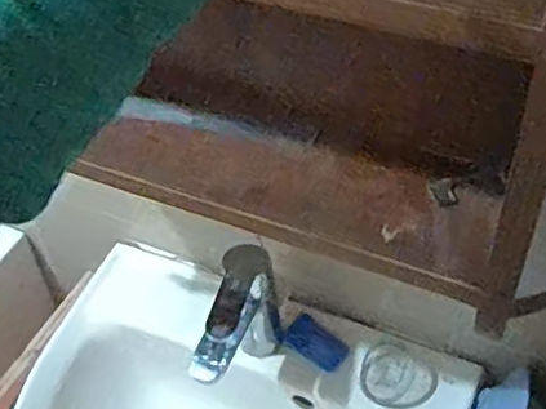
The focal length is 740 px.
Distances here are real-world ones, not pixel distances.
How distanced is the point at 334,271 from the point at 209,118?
0.904 feet

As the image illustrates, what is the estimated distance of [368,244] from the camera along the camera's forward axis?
0.536 m

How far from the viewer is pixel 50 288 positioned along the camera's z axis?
1042 mm

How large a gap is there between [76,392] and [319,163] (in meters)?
0.423

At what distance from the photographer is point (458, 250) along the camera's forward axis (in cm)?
52.0

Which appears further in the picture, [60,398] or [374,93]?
[60,398]

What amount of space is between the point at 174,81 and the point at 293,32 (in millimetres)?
112

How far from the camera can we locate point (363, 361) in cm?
79.5

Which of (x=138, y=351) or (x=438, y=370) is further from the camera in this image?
(x=138, y=351)

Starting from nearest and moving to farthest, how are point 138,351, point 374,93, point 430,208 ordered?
point 430,208
point 374,93
point 138,351

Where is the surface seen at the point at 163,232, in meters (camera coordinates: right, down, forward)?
(-0.156, 0.040, 1.066)

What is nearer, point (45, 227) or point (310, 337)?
point (310, 337)

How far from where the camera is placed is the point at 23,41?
11.15 inches

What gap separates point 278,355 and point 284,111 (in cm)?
30.2

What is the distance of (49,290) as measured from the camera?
3.416ft

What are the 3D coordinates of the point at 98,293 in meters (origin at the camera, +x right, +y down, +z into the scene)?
(-0.206, 0.105, 0.889)

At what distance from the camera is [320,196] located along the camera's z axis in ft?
1.881

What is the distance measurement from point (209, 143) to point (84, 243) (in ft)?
1.633

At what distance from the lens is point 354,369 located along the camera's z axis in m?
0.791

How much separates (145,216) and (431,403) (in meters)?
0.499

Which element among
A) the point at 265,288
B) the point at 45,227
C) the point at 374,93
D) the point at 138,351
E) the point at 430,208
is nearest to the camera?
the point at 430,208

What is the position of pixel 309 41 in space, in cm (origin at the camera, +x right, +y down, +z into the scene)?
(3.1, -13.9, 63.2)

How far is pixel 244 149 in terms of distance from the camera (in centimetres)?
61.5
